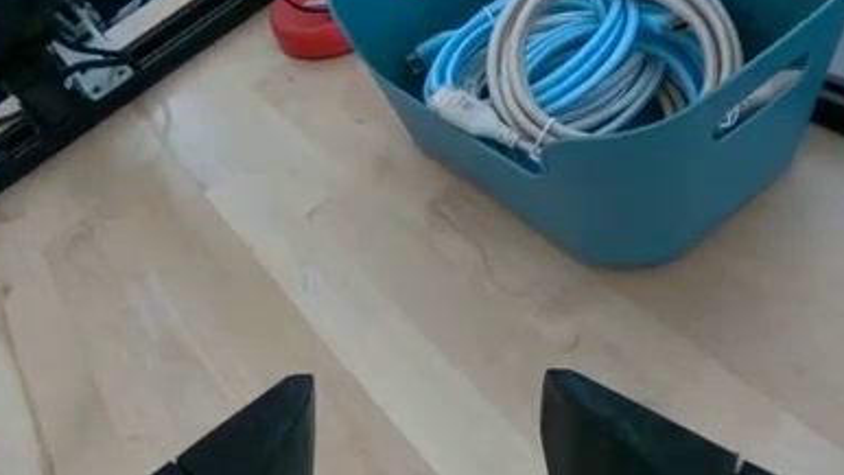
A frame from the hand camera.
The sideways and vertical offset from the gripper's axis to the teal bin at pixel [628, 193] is 113 mm to the right and 21 mm down.
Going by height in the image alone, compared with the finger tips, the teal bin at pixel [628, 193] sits higher.
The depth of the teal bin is 324 mm.
